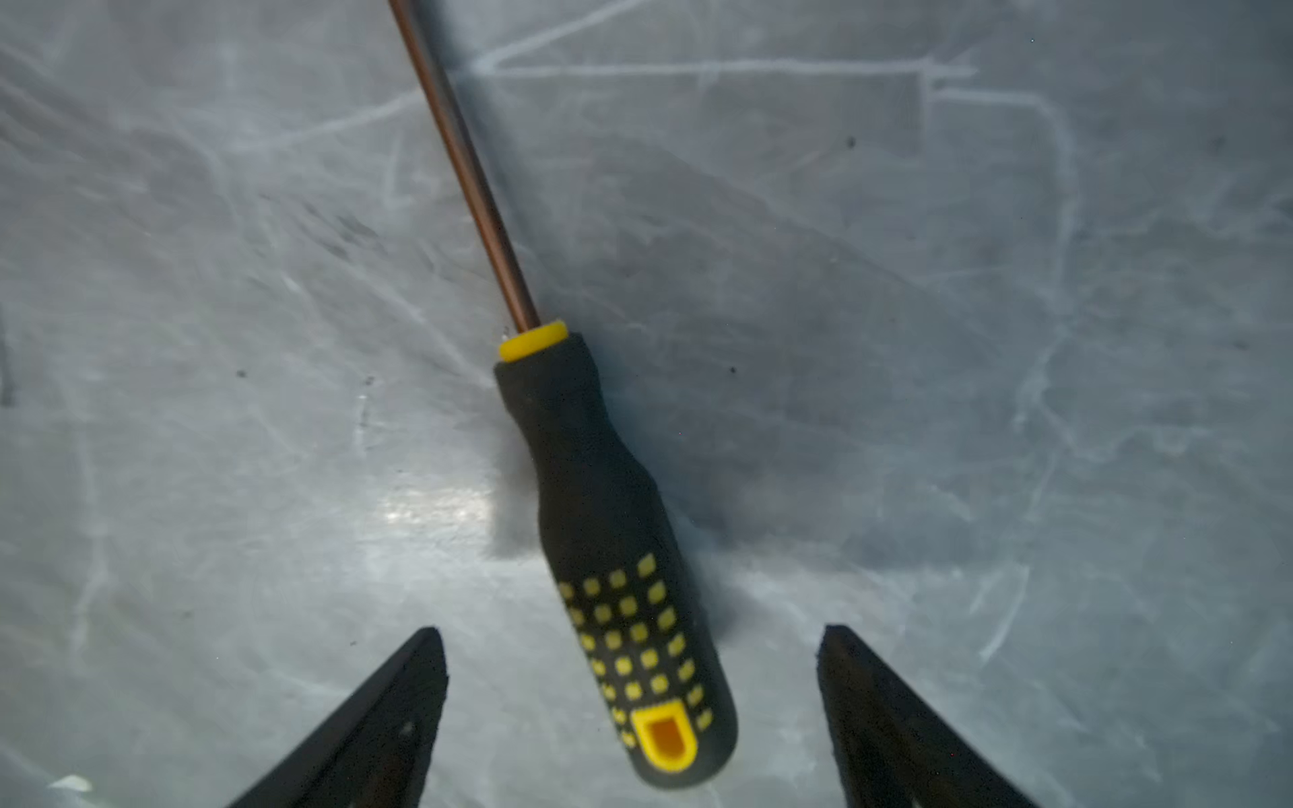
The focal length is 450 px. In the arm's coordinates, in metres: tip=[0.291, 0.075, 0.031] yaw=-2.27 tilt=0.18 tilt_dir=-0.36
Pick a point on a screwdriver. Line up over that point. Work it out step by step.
Screwdriver: pixel (626, 587)
Going straight down, the gripper lands at: (626, 650)
Gap right in the picture ~ 0.000 m
Gap up in the picture ~ 0.018 m
Picture right, in the arm's axes = (cos(yaw), sin(yaw)) = (cos(-2.27), sin(-2.27)) = (-0.644, -0.765)
Picture up, in the arm's axes = (-sin(yaw), cos(yaw)) = (0.765, -0.644)
Move = gap right * picture right + gap up * picture up = 0.000 * (-0.644, -0.765) + 0.018 * (0.765, -0.644) = (0.014, -0.012) m
Target = tip + move = (0.291, 0.075) + (0.014, -0.012) = (0.305, 0.063) m
Length of the move = sqrt(0.014**2 + (-0.012)**2) = 0.018 m
Lined up to begin with (within 0.02 m)? 0.018 < 0.02, so yes
